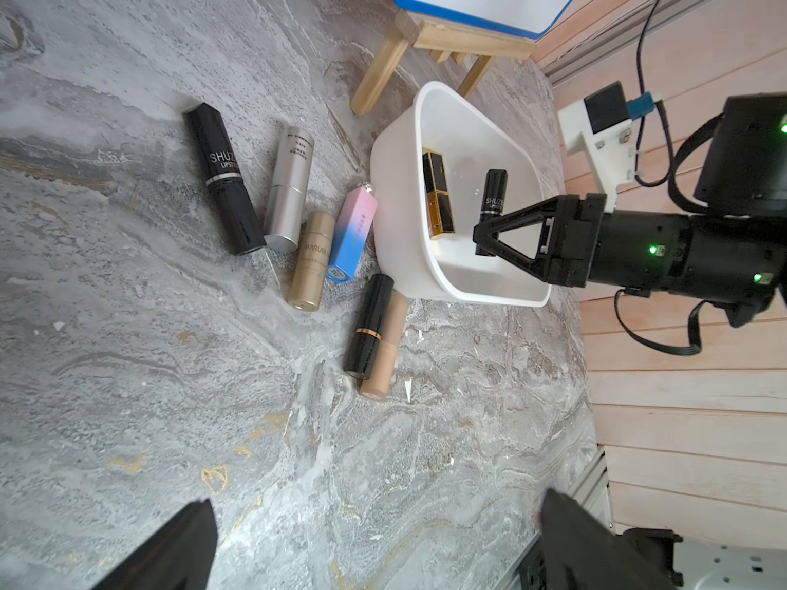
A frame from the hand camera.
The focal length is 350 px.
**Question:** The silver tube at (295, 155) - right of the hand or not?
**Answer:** no

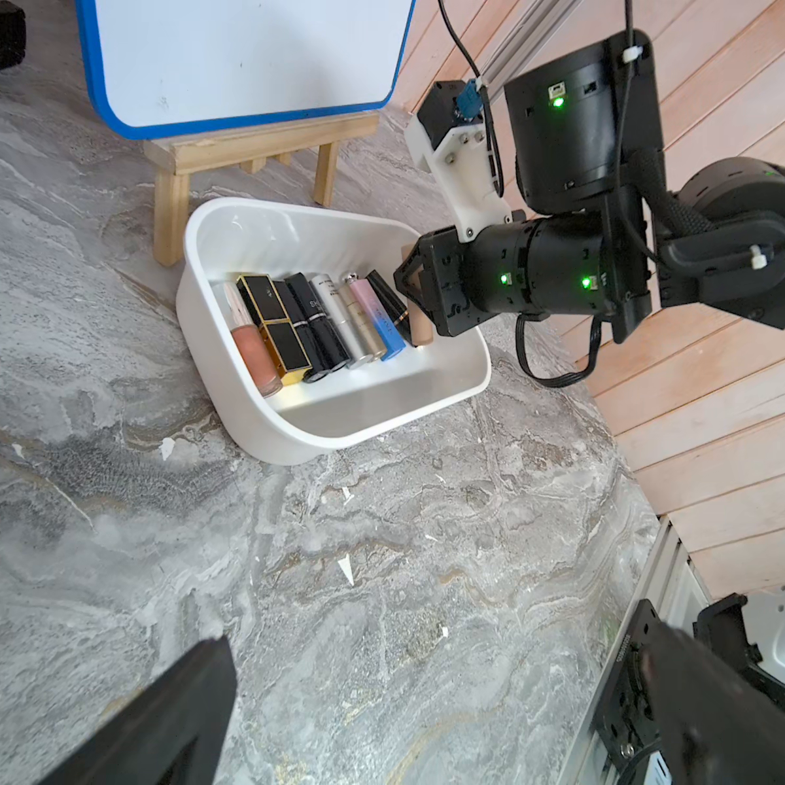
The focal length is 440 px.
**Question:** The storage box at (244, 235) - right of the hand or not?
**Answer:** no

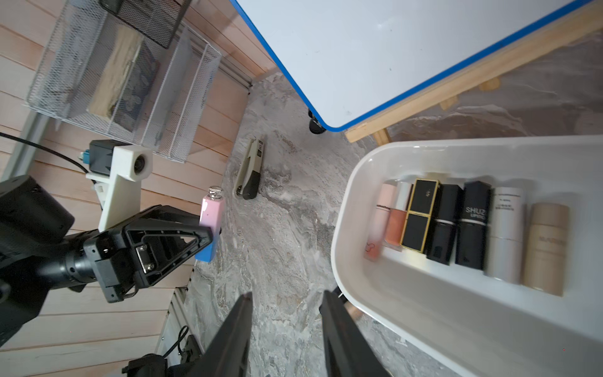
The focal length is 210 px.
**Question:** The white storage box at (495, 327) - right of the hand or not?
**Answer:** yes

